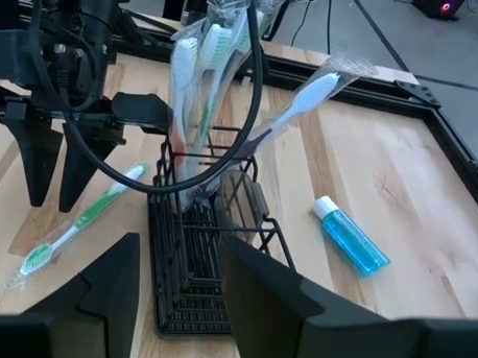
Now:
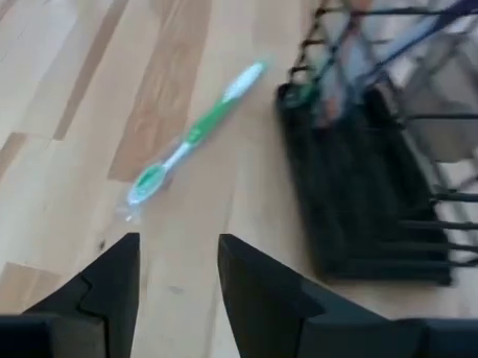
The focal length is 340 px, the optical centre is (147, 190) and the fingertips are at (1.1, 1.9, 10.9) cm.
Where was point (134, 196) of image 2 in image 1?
[24, 268]
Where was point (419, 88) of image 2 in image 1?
[232, 196]
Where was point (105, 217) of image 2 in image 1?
[0, 284]
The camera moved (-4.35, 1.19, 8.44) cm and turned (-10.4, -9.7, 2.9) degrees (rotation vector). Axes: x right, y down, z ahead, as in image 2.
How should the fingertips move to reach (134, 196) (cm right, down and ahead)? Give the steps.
Match in image 1: (24, 268)
Lens distortion: small
Corrected for the turn = (24, 268) rotated by (10.4, 9.7, -2.9) degrees = (90, 207)
Shift in x = 90 - 134 = -44 px
Pixels from centre = 90 - 147 = -57 px
Depth = (focal length × move right - pixels from centre × move ahead) / shift = (340 × (-4.35) - (-57) × 8.44) / (-44) = (-1479 - (-481.08)) / (-44) = -997.92 / (-44) = 22.7 cm
Right of the camera = (x - centre x) × depth / focal length = (134 - 147) × 22.7 / 340 = -0.9 cm
Down from the camera = (y - centre y) × depth / focal length = (196 - 190) × 22.7 / 340 = 0.4 cm
From the fingertips = (right, down, depth) - fingertips = (-0.9, 0.4, 22.7) - (1.1, 1.9, 10.9) = (-2.0, -1.5, 11.8) cm
Between the fingers? no
